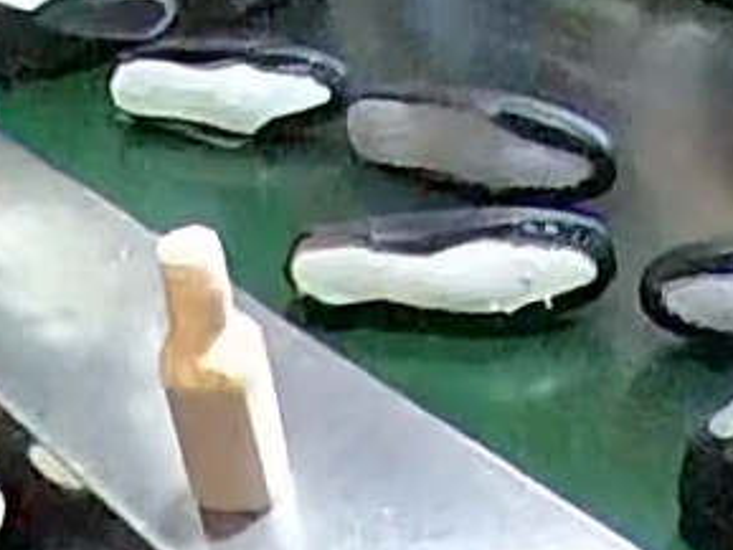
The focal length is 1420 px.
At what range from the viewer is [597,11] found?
1.671 metres

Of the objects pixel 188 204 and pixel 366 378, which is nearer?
pixel 366 378

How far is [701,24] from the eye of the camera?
5.632ft

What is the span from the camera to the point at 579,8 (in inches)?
65.42

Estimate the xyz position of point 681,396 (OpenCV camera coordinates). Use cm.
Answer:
(25.2, 9.7, 112.3)

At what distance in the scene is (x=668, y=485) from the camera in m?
1.178

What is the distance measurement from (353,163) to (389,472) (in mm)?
445

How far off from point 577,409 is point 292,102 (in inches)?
20.26

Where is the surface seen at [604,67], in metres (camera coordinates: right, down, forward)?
(0.271, -0.236, 1.611)

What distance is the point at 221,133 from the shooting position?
1535mm

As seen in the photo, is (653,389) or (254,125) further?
(254,125)

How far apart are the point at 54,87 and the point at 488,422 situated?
0.657 meters

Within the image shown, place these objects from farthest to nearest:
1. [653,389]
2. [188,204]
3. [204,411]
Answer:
[188,204] > [653,389] > [204,411]

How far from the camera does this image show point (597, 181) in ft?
4.332

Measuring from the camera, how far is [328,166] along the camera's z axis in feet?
4.650

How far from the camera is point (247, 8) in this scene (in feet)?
6.167

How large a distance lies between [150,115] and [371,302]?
0.457 m

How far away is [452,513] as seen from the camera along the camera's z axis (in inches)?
38.56

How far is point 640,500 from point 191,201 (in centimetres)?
53.7

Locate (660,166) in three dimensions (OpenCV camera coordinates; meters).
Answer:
(0.328, -0.121, 1.573)

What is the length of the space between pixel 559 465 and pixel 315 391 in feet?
0.743

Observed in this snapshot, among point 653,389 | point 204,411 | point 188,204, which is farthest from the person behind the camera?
point 188,204
